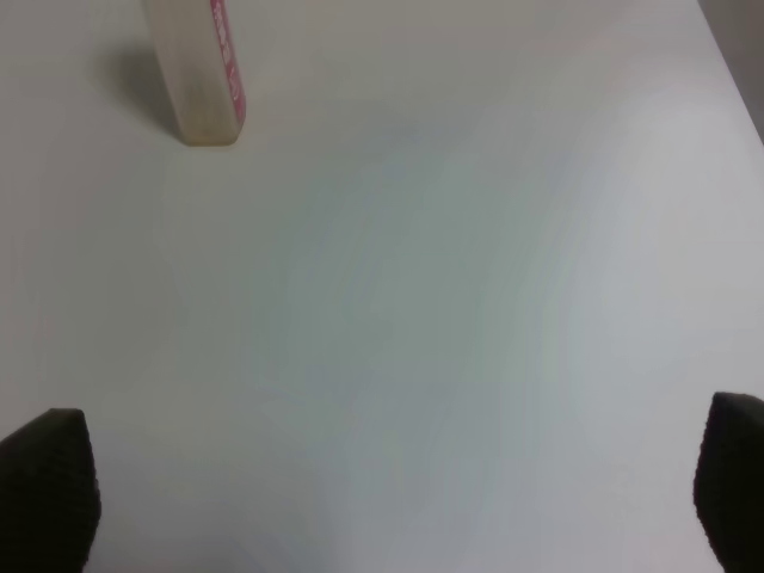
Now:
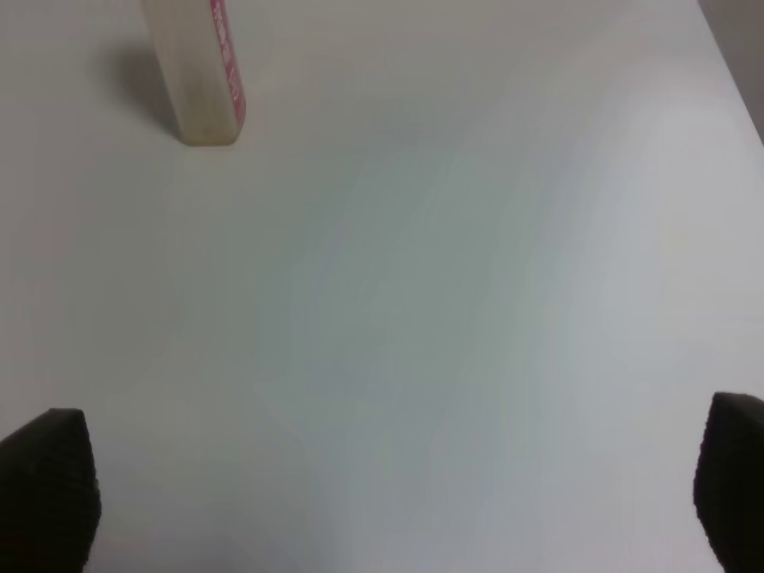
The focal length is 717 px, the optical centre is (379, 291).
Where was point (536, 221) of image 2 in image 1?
[536, 221]
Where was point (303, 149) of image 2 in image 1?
[303, 150]
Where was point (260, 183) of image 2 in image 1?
[260, 183]
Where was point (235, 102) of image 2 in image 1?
[235, 102]
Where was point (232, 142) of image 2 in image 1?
[232, 142]
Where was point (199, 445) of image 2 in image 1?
[199, 445]
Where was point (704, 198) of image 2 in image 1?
[705, 198]
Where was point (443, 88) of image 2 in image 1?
[443, 89]
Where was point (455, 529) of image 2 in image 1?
[454, 529]
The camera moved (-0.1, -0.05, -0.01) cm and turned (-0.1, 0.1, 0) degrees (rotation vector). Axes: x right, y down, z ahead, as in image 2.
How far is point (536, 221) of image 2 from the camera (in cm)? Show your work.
Match in image 1: (536, 221)
Lens distortion: small
Corrected for the turn = (536, 221) rotated by (0.1, -0.1, 0) degrees = (535, 220)
Shift in x = 535 − 536 = -1 px, too small to triangulate
Depth ≈ 45.1 cm
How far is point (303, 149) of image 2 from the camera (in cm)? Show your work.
Match in image 1: (303, 150)
Lens distortion: small
Corrected for the turn = (303, 150) rotated by (0.1, -0.1, 0) degrees = (302, 149)
Shift in x = 302 − 303 = -1 px, too small to triangulate
Depth ≈ 49.4 cm
